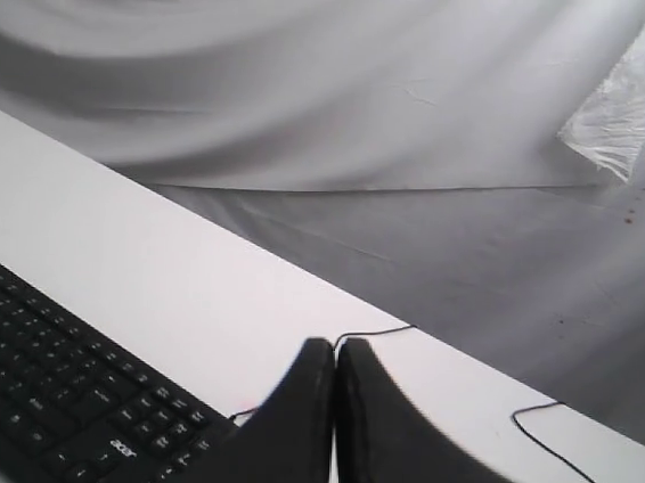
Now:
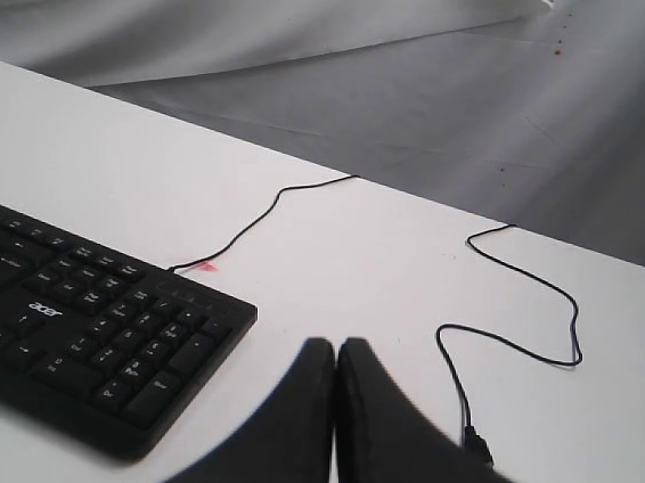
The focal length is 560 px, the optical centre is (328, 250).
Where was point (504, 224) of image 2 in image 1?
[552, 401]
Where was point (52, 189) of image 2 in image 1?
[145, 314]
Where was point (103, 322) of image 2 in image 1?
[168, 471]
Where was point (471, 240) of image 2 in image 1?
[516, 416]
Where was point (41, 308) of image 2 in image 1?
[120, 446]
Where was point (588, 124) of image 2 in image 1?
out of view
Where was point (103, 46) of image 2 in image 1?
[206, 154]
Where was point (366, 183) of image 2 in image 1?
[422, 336]
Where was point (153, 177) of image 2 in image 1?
[230, 309]
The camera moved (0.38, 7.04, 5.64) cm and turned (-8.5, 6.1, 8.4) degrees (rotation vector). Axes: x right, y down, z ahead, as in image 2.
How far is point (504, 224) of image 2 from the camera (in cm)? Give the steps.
Same point in image 1: (552, 401)
Lens distortion: small
With the camera's turn undone = (552, 401) rotated by (8.5, -6.1, -8.4) degrees = (494, 283)
Parallax in y = 283 − 224 = 59 px
Pixels from centre = 283 − 250 = 33 px
Depth = (focal length × move down − pixels from centre × move ahead) ÷ parallax = (560 × 7.04 − 33 × 5.64) ÷ 59 = (3942.4 − 186.12) ÷ 59 = 3756.28 ÷ 59 = 63.7 cm
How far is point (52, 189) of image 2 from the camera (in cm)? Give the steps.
Same point in image 1: (145, 314)
Lens distortion: small
With the camera's turn undone = (145, 314) rotated by (8.5, -6.1, -8.4) degrees = (84, 263)
Parallax in y = 263 − 189 = 74 px
Pixels from centre = 263 − 250 = 13 px
Depth = (focal length × move down − pixels from centre × move ahead) ÷ parallax = (560 × 7.04 − 13 × 5.64) ÷ 74 = (3942.4 − 73.32) ÷ 74 = 3869.08 ÷ 74 = 52.3 cm
